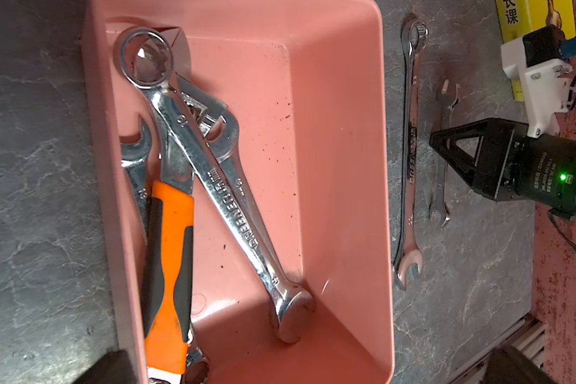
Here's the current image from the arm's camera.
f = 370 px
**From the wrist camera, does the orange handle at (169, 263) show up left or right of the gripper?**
Left.

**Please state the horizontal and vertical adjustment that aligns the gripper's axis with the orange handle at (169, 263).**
8.0cm to the left, 5.7cm down.

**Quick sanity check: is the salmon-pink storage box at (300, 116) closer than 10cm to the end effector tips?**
No.

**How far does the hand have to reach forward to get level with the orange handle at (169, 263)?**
Roughly 9.9cm.

